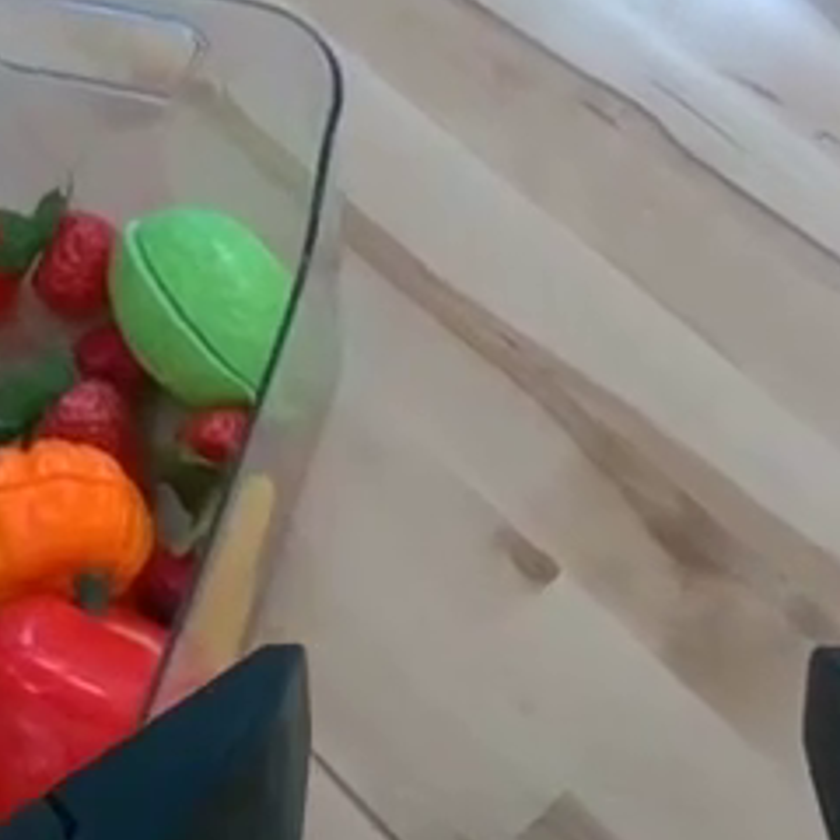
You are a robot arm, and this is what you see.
[INFO] the lime-green fruit seen at (201, 281)_width: 5 cm
[INFO] the lime-green fruit seen at (201, 281) camera depth: 32 cm
